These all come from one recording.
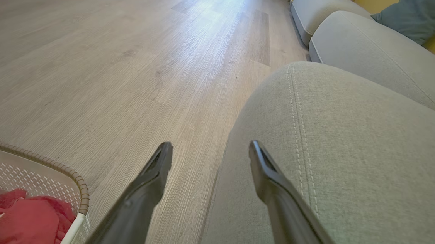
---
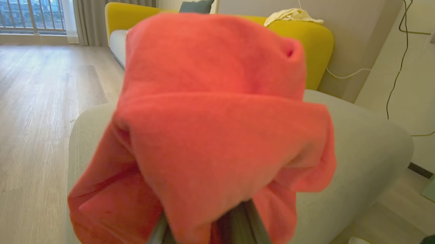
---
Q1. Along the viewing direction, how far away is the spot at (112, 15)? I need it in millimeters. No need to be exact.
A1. 2377 mm

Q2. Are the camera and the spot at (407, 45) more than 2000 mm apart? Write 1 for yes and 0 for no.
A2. 0

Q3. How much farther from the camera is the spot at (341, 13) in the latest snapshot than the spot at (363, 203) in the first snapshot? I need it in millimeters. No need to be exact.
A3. 949 mm

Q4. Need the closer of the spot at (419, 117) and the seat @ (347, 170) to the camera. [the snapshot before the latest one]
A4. The seat @ (347, 170)

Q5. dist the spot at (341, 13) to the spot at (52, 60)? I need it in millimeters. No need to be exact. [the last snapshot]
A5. 2728 mm

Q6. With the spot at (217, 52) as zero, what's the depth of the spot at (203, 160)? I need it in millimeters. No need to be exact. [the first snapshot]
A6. -484 mm

